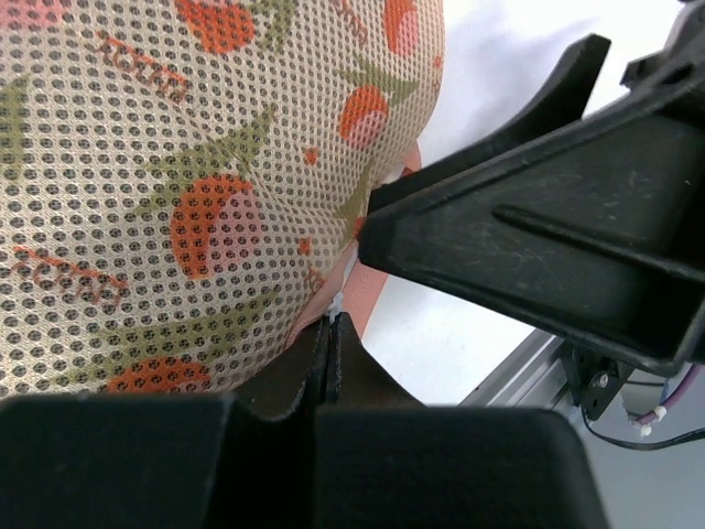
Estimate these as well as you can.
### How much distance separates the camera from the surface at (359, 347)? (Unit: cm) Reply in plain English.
The depth of the surface at (359, 347) is 10.7 cm.

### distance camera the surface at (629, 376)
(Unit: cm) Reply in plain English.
Relative to the camera, the surface at (629, 376) sits at a depth of 36.8 cm.

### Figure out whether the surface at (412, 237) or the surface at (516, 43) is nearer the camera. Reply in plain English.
Comparing how far the surface at (516, 43) and the surface at (412, 237) are from the camera, the nearer is the surface at (412, 237).

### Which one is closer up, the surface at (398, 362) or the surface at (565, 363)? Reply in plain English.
Comparing the surface at (398, 362) with the surface at (565, 363), the nearer to the camera is the surface at (398, 362).

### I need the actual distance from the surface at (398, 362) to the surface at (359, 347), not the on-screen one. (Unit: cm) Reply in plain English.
A string stretched from the surface at (398, 362) to the surface at (359, 347) would measure 13.0 cm.

